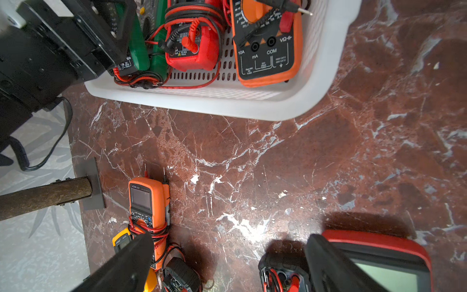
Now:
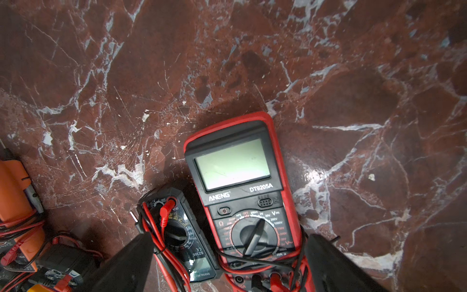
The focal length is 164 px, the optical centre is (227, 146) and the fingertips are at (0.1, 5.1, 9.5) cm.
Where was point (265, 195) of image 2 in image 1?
out of view
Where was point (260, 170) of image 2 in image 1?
out of view
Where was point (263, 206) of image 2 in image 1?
out of view
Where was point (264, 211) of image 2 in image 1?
out of view
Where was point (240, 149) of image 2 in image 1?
[391, 275]
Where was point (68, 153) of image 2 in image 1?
[205, 194]
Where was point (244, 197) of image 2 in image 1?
out of view
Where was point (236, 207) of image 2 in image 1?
out of view
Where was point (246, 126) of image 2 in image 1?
[401, 256]
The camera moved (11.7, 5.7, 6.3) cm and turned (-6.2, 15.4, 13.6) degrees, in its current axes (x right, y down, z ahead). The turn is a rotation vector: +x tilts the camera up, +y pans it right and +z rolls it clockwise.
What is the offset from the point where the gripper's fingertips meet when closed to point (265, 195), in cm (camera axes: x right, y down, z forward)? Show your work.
Match in image 1: out of view, so can't triangulate
Estimated depth ≈ 15.0 cm
Right of the camera ≈ 3.5 cm
Down from the camera ≈ 4.1 cm
Offset = (right, down, depth) - fingertips = (3.5, 4.1, 15.0) - (0.1, 5.1, 9.5) = (3.4, -1.0, 5.5) cm
Would closing now pinch that exact spot? no
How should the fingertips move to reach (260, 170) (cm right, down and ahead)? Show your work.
Match in image 1: out of view, so can't triangulate
Estimated depth ≈ 14.6 cm
Right of the camera ≈ 2.9 cm
Down from the camera ≈ 1.9 cm
Offset = (right, down, depth) - fingertips = (2.9, 1.9, 14.6) - (0.1, 5.1, 9.5) = (2.8, -3.2, 5.1) cm
Would closing now pinch that exact spot? no
